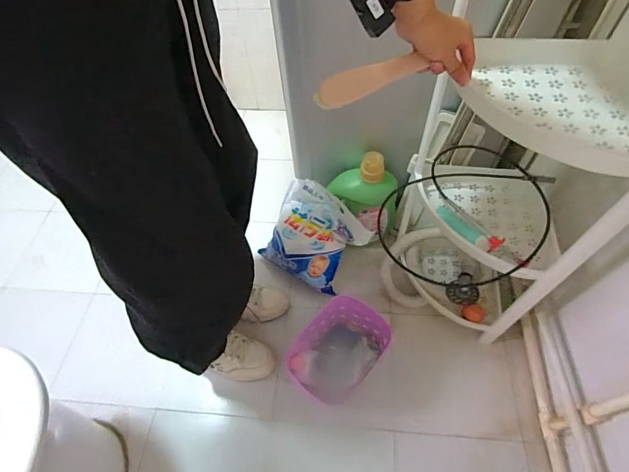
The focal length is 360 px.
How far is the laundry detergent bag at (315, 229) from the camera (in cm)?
101.9
